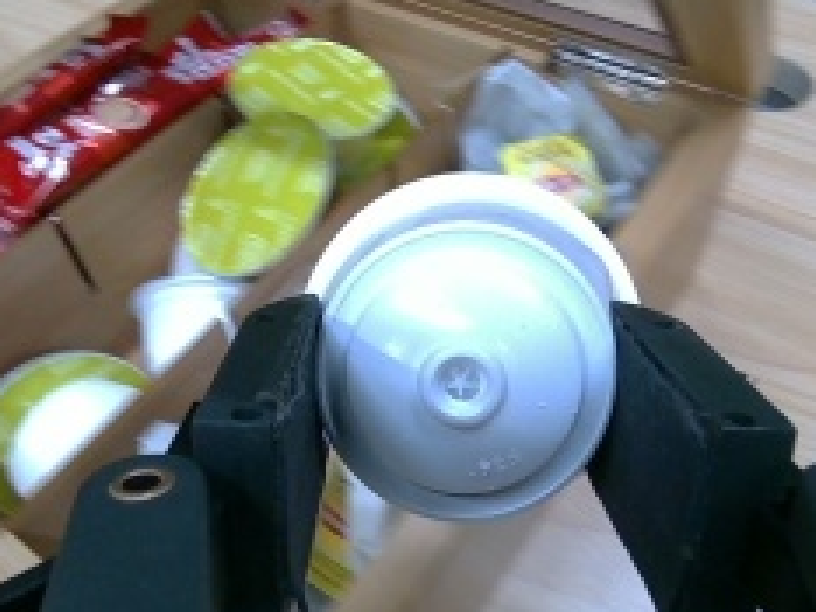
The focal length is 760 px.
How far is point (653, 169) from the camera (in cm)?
23.7
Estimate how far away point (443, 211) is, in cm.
9.7
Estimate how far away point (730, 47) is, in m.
0.21
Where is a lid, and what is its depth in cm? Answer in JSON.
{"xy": [471, 278], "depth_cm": 9.0}
